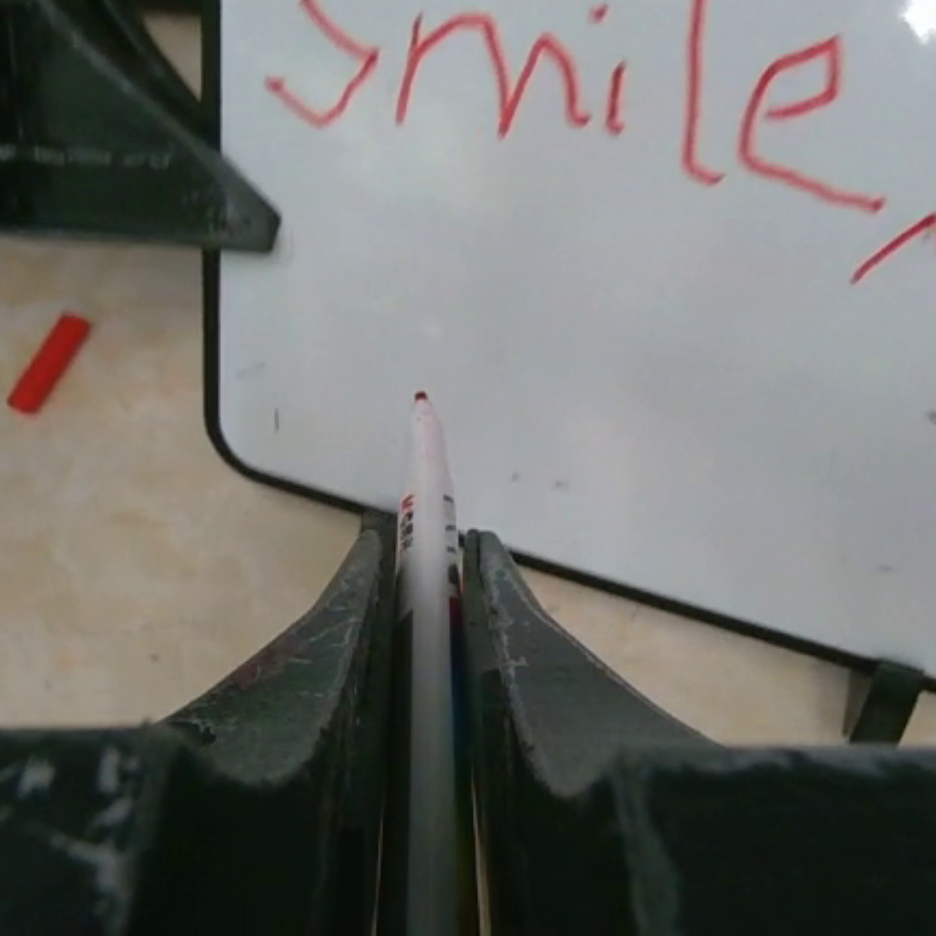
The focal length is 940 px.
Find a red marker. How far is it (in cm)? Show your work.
Location: (68, 331)
Edges: (20, 410), (79, 317)
Size in the image = √((79 - 20)² + (410 - 317)²) = 110 px
Actual size ≈ 4.2 cm
Distance = focal length · actual size / size in the image = 940 · 4.2 / 110 = 35.9 cm
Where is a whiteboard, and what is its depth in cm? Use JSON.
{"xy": [870, 310], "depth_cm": 22.6}
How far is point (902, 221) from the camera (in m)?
0.216
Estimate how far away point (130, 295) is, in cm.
37.4
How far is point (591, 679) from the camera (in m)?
0.090
